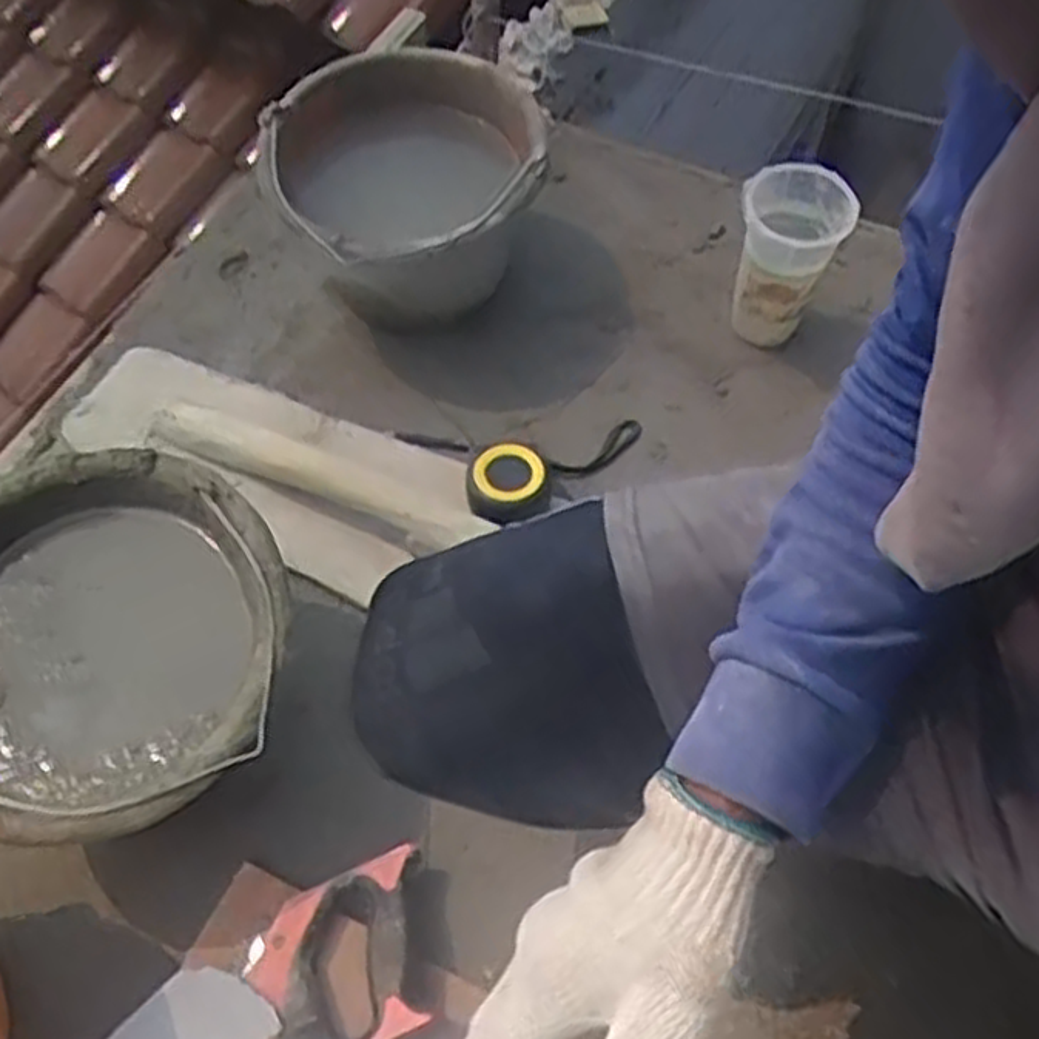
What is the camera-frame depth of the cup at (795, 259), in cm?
94.1
